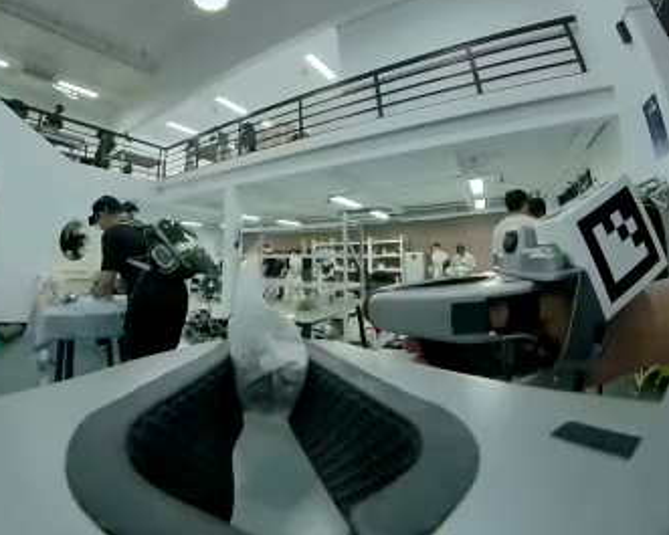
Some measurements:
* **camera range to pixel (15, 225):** 289.7 cm
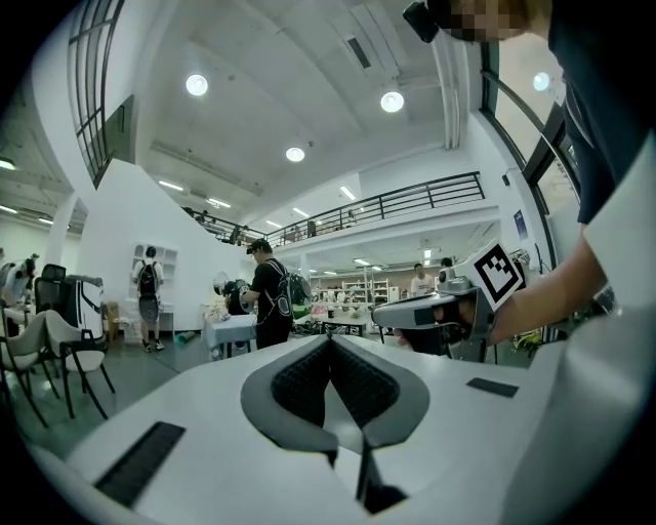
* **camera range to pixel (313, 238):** 579.9 cm
